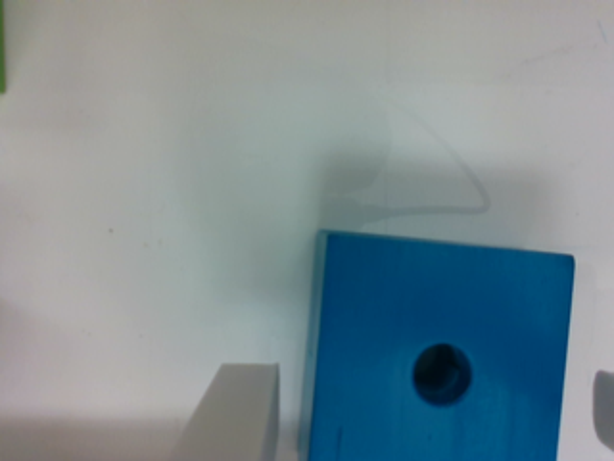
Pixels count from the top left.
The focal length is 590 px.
Checking: how far is the white table near <173, 164> from the point at <519, 244>? Reply in plain English.
Straight-line distance, the white table near <173, 164> to the point at <519, 244>: 11.3 centimetres.
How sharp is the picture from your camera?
Slightly soft and grainy.
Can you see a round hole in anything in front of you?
Yes, there's one.
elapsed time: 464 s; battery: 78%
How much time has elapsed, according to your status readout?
The elapsed time is 464 seconds.
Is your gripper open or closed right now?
My gripper is open, with its fingers apart.
